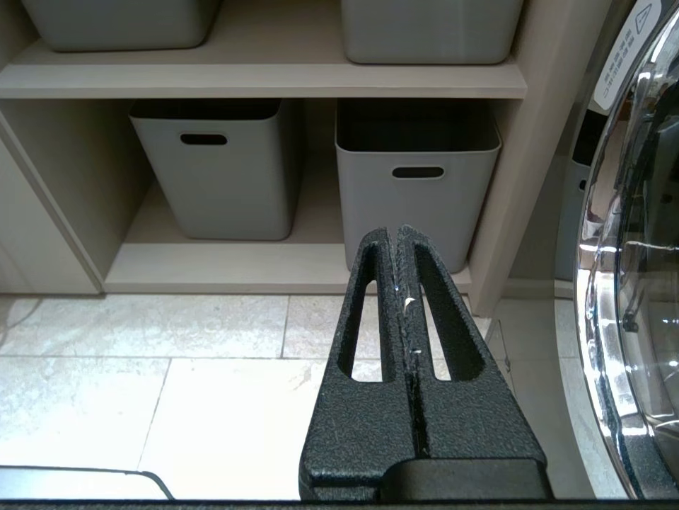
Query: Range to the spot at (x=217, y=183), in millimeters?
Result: From the lens, the spot at (x=217, y=183) is about 861 millimeters away.
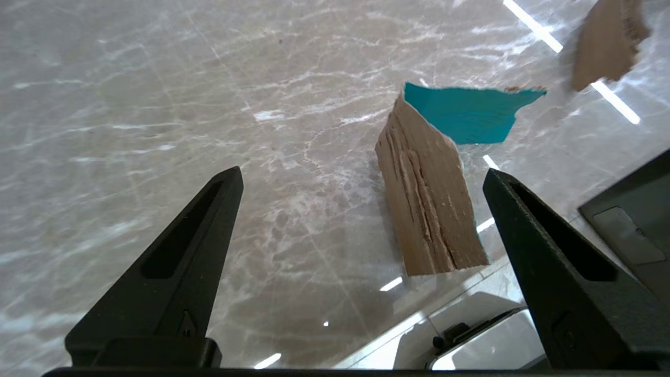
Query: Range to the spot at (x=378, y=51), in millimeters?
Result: From the lens, the spot at (x=378, y=51) is about 225 millimeters away.
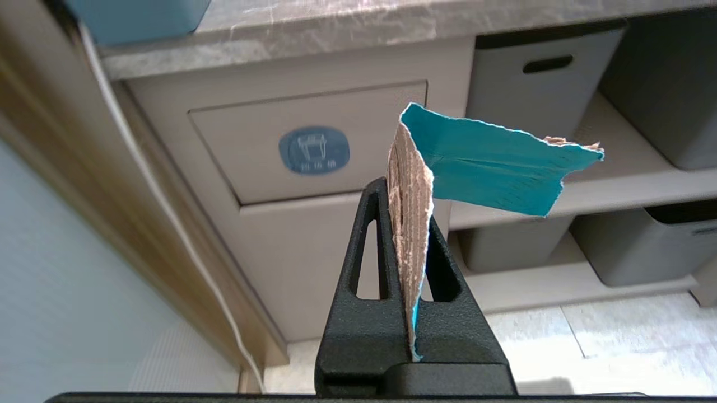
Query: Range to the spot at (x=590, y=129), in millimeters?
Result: From the lens, the spot at (x=590, y=129) is about 847 millimeters away.
